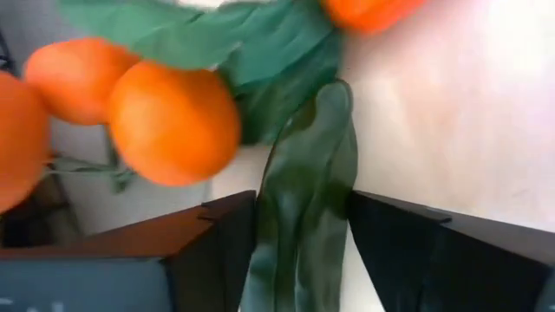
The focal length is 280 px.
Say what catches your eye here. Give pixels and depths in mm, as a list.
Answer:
- oranges (173, 121): 87 mm
- dark green stem (303, 216): 96 mm

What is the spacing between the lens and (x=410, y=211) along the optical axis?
69mm

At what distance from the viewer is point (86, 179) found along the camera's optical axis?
14.5 cm

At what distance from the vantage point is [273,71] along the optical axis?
99 millimetres

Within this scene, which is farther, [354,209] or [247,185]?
[247,185]

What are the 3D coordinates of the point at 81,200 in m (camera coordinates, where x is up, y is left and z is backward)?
(-0.022, 0.106, -0.148)

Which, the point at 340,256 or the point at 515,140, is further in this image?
the point at 340,256

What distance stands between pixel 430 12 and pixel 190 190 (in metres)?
0.11

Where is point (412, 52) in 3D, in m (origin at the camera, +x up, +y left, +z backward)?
(0.035, -0.043, -0.091)

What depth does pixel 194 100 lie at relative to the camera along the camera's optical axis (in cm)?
9.0

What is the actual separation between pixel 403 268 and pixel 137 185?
0.12 meters

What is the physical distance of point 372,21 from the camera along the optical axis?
0.09 metres

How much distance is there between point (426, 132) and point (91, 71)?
11.7 centimetres

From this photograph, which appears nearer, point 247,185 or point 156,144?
point 156,144

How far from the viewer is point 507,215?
0.09 meters

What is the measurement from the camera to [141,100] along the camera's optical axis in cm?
8.5

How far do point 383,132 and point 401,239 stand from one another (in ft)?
0.13

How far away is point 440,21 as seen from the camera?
8.7cm
